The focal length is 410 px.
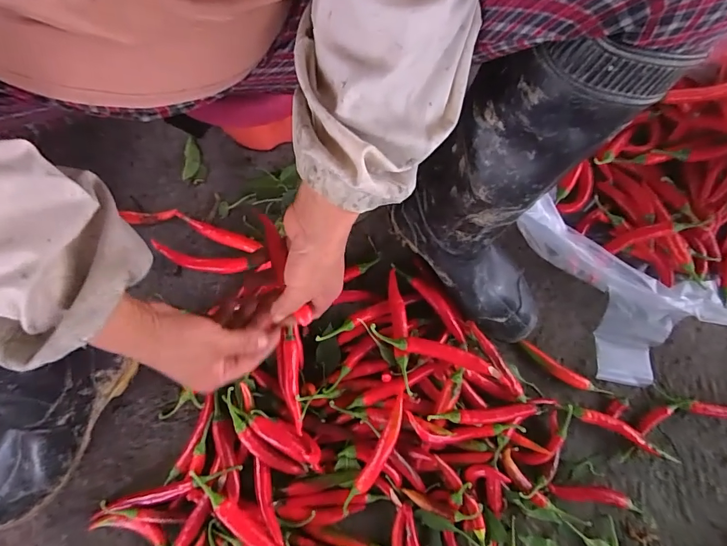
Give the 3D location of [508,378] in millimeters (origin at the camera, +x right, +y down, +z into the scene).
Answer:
(185, 134, 525)

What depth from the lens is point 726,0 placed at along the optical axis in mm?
228

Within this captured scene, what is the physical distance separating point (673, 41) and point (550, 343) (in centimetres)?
42.6

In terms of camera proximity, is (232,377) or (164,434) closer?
(232,377)

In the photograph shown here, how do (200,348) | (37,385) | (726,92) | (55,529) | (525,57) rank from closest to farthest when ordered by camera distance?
(525,57)
(200,348)
(37,385)
(55,529)
(726,92)

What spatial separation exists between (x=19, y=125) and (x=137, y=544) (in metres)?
0.496

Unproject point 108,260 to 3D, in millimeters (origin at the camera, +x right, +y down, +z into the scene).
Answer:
(-191, -10, 309)

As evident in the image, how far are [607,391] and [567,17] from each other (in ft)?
1.662

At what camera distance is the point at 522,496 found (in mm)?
515

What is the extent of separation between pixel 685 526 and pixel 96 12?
0.808 metres

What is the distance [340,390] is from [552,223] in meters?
0.351

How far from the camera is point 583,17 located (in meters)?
0.246

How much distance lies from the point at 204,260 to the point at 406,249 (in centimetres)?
28.1

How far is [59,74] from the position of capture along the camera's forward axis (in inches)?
10.38

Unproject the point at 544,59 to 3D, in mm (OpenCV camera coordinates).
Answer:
(126, -149, 287)

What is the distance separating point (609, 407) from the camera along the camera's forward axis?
568 mm

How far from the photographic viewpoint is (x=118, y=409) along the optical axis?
54.4 centimetres

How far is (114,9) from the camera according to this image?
0.224m

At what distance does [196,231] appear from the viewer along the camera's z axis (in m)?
0.603

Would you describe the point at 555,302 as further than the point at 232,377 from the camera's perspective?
Yes

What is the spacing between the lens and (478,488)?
525mm

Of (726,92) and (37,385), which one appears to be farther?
(726,92)

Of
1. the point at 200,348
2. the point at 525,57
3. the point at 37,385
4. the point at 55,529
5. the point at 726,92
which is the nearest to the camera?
the point at 525,57
